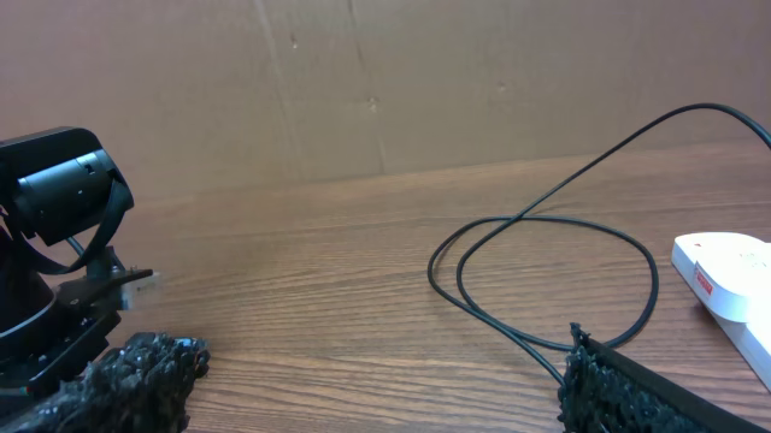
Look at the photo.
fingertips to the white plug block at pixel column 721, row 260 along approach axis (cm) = 17.2
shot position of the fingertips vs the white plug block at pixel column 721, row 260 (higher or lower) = lower
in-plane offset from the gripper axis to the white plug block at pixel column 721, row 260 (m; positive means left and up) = (-0.245, -0.076)
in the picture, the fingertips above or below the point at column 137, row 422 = above
